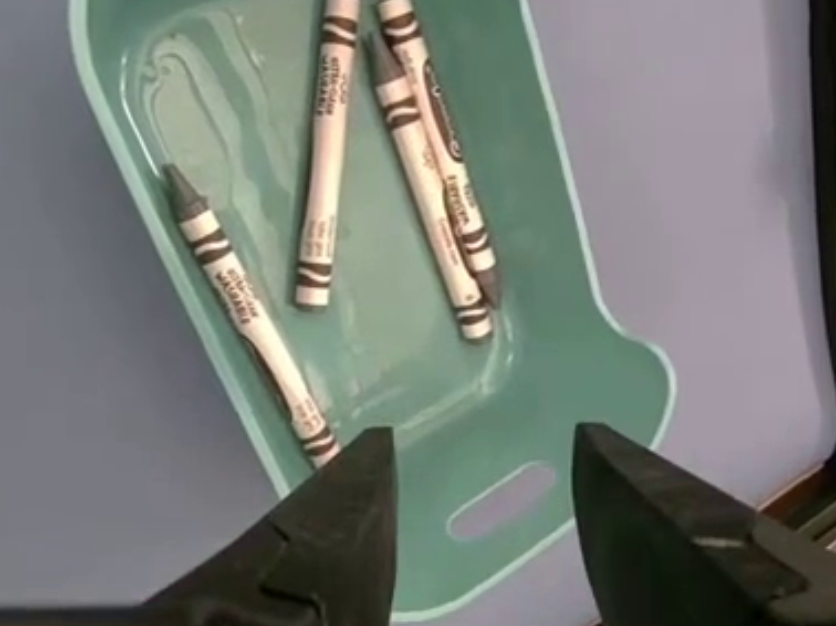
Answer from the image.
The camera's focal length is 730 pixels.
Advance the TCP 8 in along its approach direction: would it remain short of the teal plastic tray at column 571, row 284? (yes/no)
No.

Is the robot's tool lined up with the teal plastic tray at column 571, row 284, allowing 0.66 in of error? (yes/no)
No.

